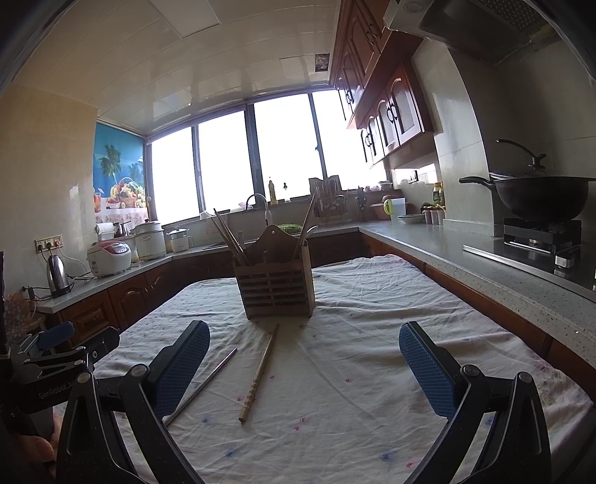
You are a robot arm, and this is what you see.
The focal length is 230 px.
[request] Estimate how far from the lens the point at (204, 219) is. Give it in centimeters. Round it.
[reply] 208 centimeters
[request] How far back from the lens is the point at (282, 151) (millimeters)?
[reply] 2136 millimeters
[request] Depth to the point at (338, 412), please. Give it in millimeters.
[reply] 196 millimeters
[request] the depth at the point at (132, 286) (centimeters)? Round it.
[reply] 112 centimeters
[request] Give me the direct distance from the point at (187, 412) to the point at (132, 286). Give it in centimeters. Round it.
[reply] 128 centimeters
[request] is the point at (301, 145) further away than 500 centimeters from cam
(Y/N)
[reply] N
